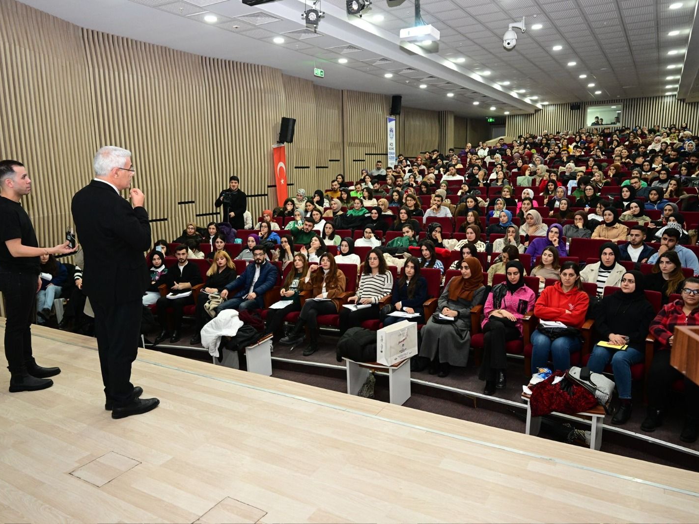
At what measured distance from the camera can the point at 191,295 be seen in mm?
5173

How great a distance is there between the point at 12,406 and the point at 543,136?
16.2 meters

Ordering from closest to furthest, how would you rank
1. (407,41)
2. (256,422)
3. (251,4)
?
1. (256,422)
2. (251,4)
3. (407,41)

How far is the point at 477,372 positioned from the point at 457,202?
4699 millimetres

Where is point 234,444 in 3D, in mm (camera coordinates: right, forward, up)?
(-491, 2184, -778)

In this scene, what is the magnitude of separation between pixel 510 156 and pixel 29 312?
11.9m

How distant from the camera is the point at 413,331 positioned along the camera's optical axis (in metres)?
3.82

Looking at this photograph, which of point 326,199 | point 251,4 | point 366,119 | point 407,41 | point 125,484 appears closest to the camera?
point 125,484

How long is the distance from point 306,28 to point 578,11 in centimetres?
415

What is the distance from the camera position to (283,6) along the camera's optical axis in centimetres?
648

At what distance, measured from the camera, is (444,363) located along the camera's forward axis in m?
3.95

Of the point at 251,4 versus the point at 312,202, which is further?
the point at 312,202

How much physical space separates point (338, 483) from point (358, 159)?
12461 mm

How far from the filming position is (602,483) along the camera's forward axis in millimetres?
1911

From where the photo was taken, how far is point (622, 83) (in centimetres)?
1518

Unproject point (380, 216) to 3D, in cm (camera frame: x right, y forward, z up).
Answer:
(44, 714, 64)

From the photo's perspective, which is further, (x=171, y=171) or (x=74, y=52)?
(x=171, y=171)

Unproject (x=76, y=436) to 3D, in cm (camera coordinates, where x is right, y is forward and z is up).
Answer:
(-121, 226, -77)

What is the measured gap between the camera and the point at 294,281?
504 cm

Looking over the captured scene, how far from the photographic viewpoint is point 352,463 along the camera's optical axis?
2.04 meters

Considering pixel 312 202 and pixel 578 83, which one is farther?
pixel 578 83

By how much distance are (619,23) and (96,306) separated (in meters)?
9.24

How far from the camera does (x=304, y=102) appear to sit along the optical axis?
1153 centimetres
